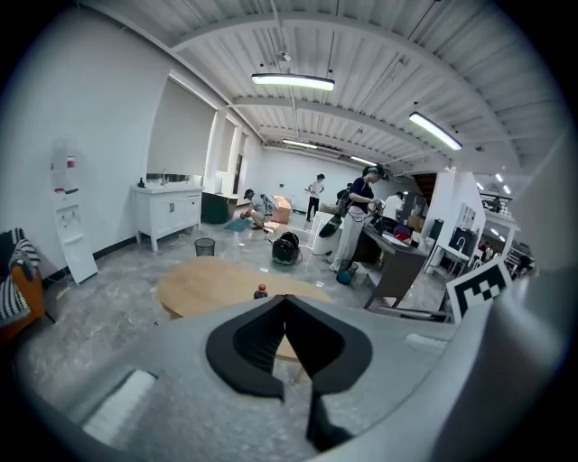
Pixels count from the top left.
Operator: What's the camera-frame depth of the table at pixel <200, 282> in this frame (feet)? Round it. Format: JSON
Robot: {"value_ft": 2}
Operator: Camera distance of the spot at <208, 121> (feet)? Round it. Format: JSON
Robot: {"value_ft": 7}
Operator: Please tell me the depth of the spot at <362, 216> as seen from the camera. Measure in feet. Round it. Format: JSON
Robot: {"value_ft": 5}
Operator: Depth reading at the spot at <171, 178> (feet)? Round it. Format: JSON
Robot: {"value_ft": 6}
